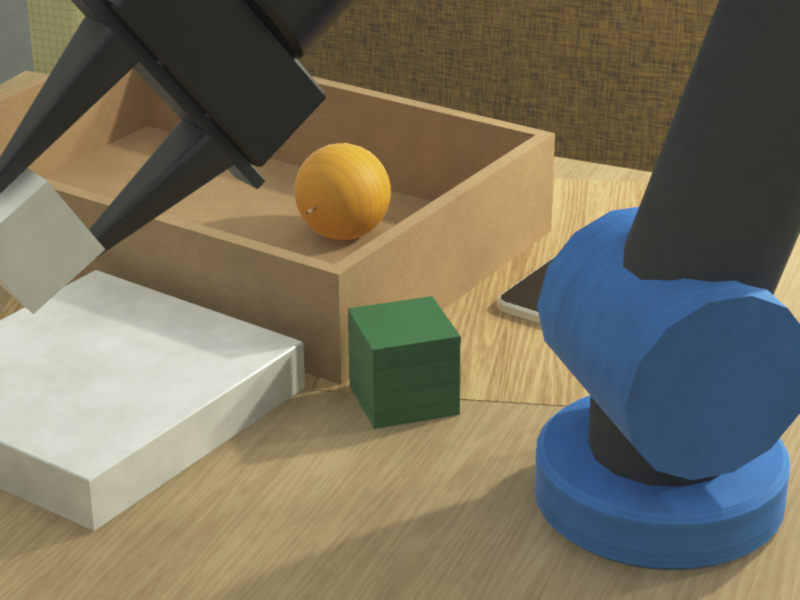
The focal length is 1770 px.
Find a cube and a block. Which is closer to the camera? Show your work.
Cube: at (40, 241), depth: about 75.6 cm
Block: at (404, 361), depth: about 101.3 cm
Compare the depths: 75.6 < 101.3
Answer: cube
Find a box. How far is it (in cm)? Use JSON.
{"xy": [127, 393], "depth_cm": 100.0}
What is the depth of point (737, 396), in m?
0.874
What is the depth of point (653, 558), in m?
0.899
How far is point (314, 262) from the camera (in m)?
1.052
